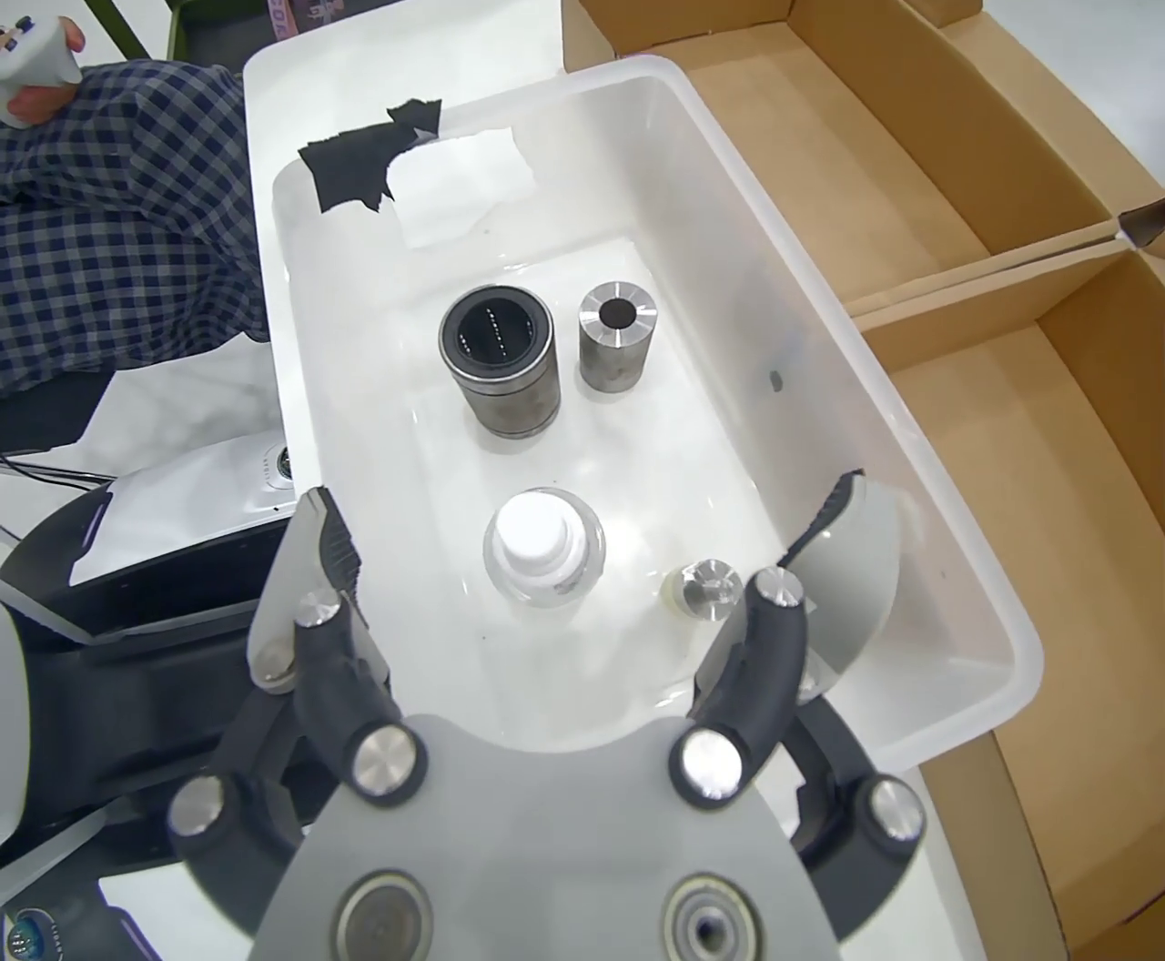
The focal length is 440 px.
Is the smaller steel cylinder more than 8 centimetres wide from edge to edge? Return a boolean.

False

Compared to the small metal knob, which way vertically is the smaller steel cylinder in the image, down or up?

up

